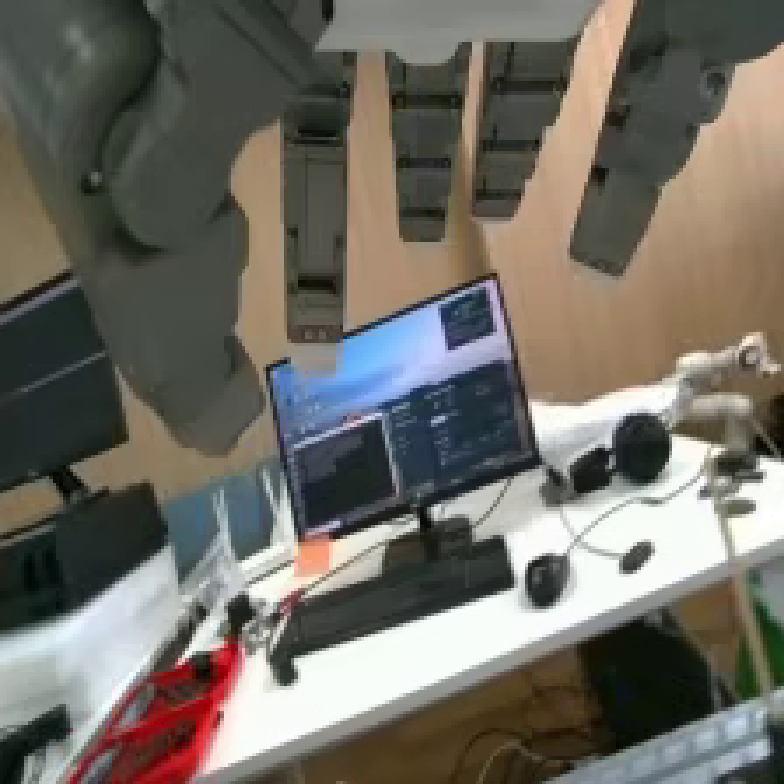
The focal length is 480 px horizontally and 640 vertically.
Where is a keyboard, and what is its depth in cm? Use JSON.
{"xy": [404, 593], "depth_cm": 86.0}
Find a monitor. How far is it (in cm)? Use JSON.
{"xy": [425, 404], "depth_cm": 101.9}
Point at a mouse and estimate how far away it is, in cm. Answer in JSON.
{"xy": [547, 575], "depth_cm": 72.1}
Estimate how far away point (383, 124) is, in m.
2.71
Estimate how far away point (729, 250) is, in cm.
265.8
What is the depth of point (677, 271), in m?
2.64
